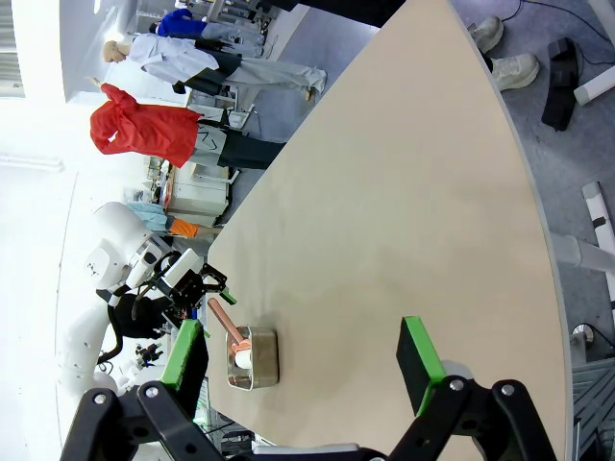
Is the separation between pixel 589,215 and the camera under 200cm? Yes
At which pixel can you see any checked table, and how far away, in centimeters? Not in this picture
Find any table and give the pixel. 414,192
